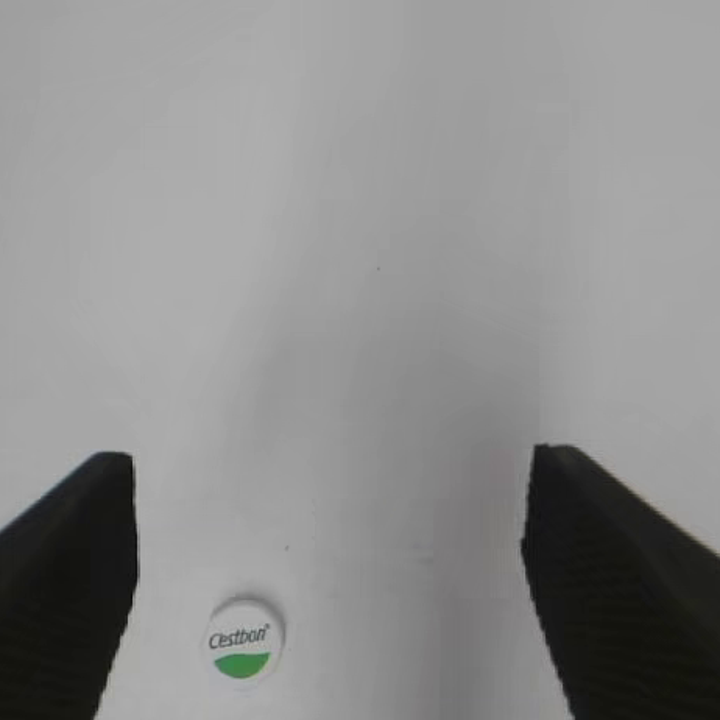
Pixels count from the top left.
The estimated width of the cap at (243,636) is 3.1cm.
